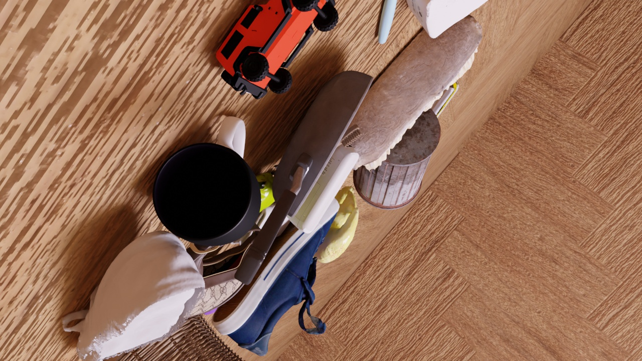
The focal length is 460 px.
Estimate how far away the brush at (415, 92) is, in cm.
66.4
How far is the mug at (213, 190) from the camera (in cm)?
42.5
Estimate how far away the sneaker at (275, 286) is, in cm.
73.6
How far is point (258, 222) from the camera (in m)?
0.675
